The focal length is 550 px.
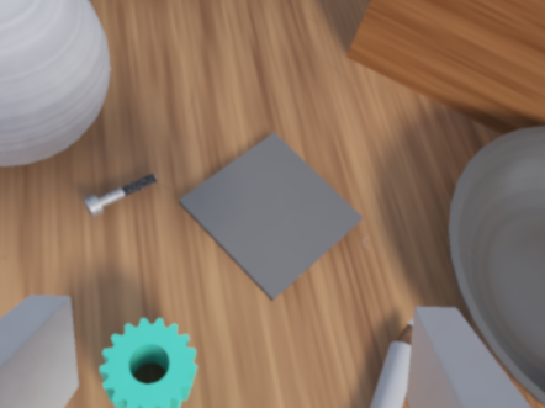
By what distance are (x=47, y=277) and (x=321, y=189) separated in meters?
0.101

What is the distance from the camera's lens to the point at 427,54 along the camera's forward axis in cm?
23.0

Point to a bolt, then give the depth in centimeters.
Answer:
[116, 195], 19.0 centimeters

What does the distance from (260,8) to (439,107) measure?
0.094m

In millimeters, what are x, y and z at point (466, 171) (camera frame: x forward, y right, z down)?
(196, 70, -12)

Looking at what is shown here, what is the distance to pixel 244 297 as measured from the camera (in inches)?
7.36

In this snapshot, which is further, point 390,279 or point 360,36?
point 360,36

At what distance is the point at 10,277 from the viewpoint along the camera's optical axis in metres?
0.176

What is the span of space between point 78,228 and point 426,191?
0.134 m

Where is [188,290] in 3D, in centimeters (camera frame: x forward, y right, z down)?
(18.4, -2.8, 2.9)

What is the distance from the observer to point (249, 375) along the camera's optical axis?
0.175m

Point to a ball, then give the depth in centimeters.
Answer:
(32, 68), 15.0 centimeters

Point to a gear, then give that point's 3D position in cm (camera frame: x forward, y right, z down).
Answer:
(139, 354), at (15.7, -3.8, 4.3)

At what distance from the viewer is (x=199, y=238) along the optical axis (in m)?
0.194

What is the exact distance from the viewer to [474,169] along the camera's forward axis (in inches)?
7.78

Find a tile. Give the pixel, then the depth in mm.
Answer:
(270, 215), 201 mm

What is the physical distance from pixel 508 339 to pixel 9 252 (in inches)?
6.78

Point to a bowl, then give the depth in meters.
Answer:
(535, 264), 0.211 meters

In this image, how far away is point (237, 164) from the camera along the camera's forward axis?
0.684 ft

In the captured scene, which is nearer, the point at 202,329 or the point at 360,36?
the point at 202,329

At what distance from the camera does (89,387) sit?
0.540 feet
